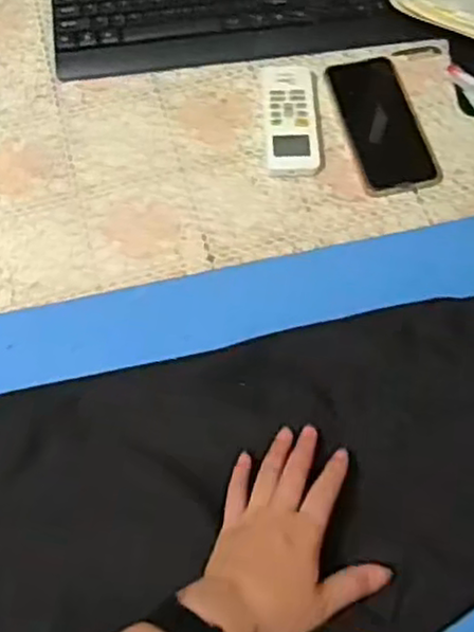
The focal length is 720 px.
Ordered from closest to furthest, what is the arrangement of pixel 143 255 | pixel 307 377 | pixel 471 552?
1. pixel 471 552
2. pixel 307 377
3. pixel 143 255

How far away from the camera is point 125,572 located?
1.841 feet

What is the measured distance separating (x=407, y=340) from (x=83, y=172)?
0.365 metres

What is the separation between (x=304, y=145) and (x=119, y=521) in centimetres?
39.5

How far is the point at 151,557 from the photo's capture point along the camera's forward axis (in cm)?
56.4

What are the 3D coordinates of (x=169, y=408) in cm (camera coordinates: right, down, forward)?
(-5.4, 7.1, 58.7)

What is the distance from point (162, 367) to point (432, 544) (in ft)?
0.772

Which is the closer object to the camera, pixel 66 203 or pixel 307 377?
pixel 307 377

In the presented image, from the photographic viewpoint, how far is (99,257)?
688mm

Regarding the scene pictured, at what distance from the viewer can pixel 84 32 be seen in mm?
760

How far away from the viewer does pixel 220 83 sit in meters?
0.763

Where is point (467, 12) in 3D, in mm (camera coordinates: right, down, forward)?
(234, -308, 706)

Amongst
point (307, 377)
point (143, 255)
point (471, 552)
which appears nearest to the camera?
point (471, 552)

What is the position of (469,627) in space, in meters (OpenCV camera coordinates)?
(0.155, 0.205, 0.525)

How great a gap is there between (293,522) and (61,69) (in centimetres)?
53.0

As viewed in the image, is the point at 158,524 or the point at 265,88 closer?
the point at 158,524

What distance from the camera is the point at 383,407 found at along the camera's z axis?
0.577 metres

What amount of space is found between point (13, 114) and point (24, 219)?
133 mm

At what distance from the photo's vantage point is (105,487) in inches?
22.59

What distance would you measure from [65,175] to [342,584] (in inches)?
17.85

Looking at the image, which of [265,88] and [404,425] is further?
[265,88]

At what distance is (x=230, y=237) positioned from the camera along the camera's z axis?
0.698 meters

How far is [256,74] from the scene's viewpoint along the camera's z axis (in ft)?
2.494
